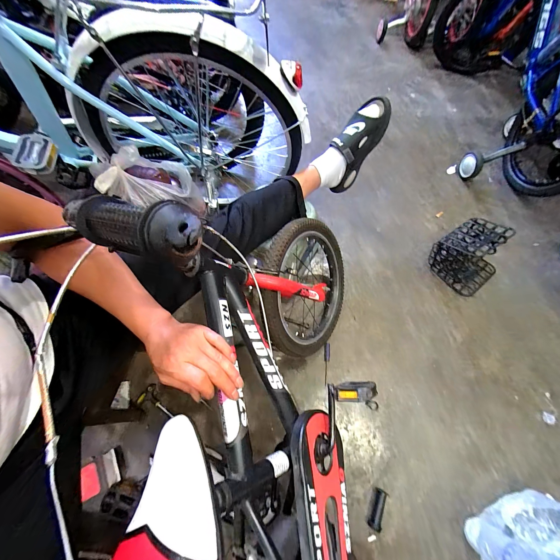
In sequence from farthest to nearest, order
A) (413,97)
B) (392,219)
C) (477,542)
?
(413,97) → (392,219) → (477,542)

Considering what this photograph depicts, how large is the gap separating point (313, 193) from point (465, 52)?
57.15 inches

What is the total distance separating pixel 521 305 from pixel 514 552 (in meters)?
0.683

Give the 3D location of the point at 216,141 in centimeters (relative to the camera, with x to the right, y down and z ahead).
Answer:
(-18.9, -41.2, 71.9)

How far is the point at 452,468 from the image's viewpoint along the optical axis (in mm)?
663

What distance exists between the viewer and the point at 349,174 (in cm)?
76.0

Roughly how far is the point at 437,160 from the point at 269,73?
1.004 meters

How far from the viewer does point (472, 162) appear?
3.291 feet

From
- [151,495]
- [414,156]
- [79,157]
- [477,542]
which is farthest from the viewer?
[414,156]

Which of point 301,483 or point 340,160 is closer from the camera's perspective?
point 301,483

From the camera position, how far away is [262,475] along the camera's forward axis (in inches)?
14.84

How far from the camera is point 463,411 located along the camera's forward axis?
0.712 meters

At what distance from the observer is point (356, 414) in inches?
28.18

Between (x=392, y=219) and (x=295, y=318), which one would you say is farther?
(x=392, y=219)

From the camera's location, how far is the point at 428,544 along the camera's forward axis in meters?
0.604

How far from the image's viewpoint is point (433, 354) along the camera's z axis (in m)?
0.775

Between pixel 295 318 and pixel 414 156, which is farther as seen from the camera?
pixel 414 156

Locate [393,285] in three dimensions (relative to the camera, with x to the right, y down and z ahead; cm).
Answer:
(40.9, 2.0, 87.4)

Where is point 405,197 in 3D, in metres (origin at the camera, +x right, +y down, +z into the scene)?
(0.548, -0.360, 1.056)

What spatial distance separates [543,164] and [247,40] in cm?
129.2

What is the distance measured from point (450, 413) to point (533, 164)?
3.570 ft

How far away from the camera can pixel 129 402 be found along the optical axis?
0.710 m

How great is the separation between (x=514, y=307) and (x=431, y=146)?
2.681ft
